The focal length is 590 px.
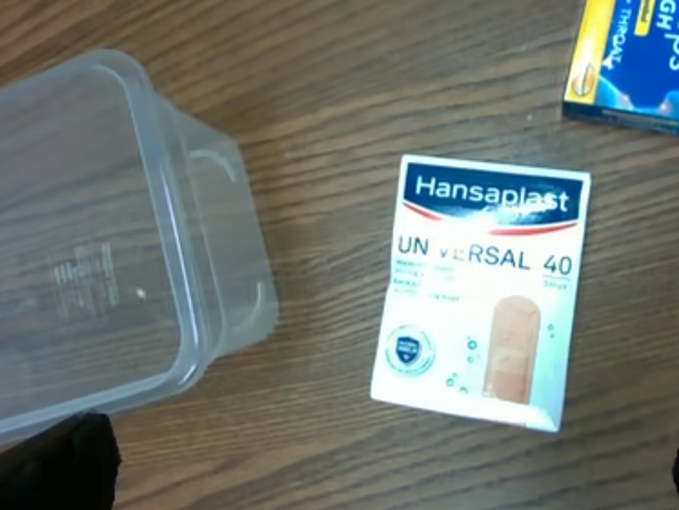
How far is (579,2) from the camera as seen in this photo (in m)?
0.27

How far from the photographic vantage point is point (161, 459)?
0.33 metres

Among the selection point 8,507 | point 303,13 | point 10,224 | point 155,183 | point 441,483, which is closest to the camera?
point 8,507

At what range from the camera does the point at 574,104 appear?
0.810ft

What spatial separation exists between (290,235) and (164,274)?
75mm

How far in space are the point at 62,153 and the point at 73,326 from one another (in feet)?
0.33

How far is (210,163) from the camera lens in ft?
0.92

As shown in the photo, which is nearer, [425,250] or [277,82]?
[425,250]

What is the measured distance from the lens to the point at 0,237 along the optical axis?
0.36 m

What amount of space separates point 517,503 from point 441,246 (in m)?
0.13

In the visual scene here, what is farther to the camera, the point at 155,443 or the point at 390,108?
the point at 155,443

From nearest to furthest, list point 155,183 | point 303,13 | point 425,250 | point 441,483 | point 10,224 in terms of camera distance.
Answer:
point 155,183
point 425,250
point 441,483
point 303,13
point 10,224

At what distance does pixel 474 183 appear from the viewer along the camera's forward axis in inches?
9.62

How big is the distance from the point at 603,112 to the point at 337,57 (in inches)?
5.33

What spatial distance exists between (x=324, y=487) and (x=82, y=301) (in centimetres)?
17.0

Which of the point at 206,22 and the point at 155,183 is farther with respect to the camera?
the point at 206,22

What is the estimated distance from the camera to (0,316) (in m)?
0.36

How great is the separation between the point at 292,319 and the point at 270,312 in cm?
1.3

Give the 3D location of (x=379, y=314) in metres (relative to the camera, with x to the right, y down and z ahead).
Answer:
(0.020, 0.029, 0.292)

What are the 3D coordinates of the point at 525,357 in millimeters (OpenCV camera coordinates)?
(76, 42, 239)

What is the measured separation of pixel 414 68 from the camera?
0.953 feet

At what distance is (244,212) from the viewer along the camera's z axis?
303 mm

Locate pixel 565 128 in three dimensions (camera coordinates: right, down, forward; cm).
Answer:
(10.6, -5.9, 26.7)
